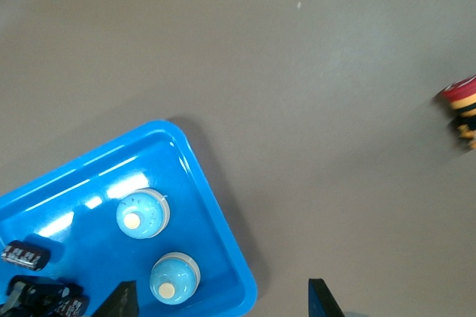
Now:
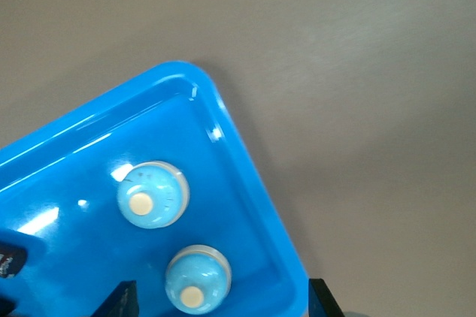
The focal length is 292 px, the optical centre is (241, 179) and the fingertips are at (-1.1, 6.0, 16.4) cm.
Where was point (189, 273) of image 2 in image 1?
[166, 272]
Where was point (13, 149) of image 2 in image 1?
[44, 178]
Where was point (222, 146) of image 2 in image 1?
[192, 180]
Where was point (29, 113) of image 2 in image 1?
[55, 151]
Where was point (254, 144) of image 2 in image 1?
[218, 178]
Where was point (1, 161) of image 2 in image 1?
[35, 187]
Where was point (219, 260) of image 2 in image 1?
[191, 264]
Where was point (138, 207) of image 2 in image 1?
[130, 223]
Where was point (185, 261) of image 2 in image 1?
[164, 263]
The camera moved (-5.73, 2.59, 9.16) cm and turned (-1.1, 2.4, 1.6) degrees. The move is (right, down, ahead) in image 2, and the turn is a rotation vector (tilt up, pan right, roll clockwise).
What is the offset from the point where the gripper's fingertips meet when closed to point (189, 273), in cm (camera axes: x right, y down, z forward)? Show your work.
Match in image 1: (166, 272)
Lens distortion: small
Corrected for the turn = (166, 272) rotated by (1.1, -2.4, -1.6) degrees = (156, 269)
Parallax in x = 156 − 189 = -33 px
Pixels from centre = 156 − 241 = -85 px
Depth = (focal length × move right − pixels from centre × move ahead) ÷ parallax = (292 × (-5.73) − (-85) × 9.16) ÷ (-33) = (-1673.16 − (-778.6)) ÷ (-33) = -894.56 ÷ (-33) = 27.1 cm
Right of the camera = (x − centre x) × depth ÷ focal length = (189 − 241) × 27.1 ÷ 292 = -4.8 cm
Down from the camera = (y − centre y) × depth ÷ focal length = (273 − 179) × 27.1 ÷ 292 = 8.7 cm
Offset = (right, down, depth) − fingertips = (-4.8, 8.7, 27.1) − (-1.1, 6.0, 16.4) = (-3.7, 2.7, 10.7) cm
Between the fingers? no
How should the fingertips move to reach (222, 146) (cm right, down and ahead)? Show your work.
Match in image 1: (192, 180)
Lens distortion: small
Corrected for the turn = (192, 180) rotated by (1.1, -2.4, -1.6) degrees = (179, 176)
Parallax in x = 179 − 222 = -43 px
Pixels from centre = 179 − 241 = -62 px
Depth = (focal length × move right − pixels from centre × move ahead) ÷ parallax = (292 × (-5.73) − (-62) × 9.16) ÷ (-43) = (-1673.16 − (-567.92)) ÷ (-43) = -1105.24 ÷ (-43) = 25.7 cm
Right of the camera = (x − centre x) × depth ÷ focal length = (222 − 241) × 25.7 ÷ 292 = -1.7 cm
Down from the camera = (y − centre y) × depth ÷ focal length = (146 − 179) × 25.7 ÷ 292 = -2.9 cm
Offset = (right, down, depth) − fingertips = (-1.7, -2.9, 25.7) − (-1.1, 6.0, 16.4) = (-0.6, -8.9, 9.3) cm
Between the fingers? no
